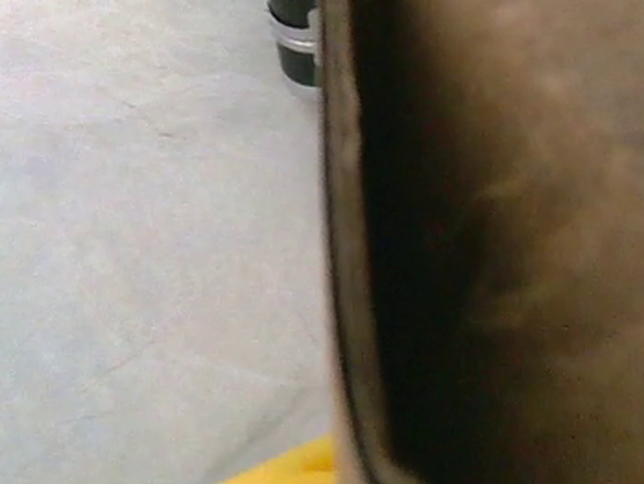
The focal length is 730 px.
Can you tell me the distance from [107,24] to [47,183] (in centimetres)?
6.8

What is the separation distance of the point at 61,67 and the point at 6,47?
25 mm

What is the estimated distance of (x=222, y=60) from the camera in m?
0.244

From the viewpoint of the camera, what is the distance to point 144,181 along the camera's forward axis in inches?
8.70

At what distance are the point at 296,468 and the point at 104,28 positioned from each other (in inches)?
8.38

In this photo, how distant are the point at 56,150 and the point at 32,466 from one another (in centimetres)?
9.6

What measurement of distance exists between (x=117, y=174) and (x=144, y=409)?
0.244 feet

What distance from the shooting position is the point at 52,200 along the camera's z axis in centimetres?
22.1

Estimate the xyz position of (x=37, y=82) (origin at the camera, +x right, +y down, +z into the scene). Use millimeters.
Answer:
(-94, -53, 247)

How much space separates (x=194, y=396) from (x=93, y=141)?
0.302 ft

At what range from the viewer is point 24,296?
205mm

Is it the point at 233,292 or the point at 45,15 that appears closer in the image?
the point at 233,292

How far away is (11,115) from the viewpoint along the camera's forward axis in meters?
0.240

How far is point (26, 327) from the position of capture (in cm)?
20.0

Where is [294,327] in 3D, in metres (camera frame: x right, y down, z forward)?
(-0.007, 0.022, 0.192)

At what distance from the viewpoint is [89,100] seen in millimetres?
240

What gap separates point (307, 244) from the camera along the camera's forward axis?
8.04 inches

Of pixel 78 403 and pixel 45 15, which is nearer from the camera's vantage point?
pixel 78 403

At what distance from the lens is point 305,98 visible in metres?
0.230

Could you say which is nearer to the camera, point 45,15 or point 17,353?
point 17,353

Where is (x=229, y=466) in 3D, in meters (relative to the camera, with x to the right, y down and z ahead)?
(-0.021, 0.052, 0.176)
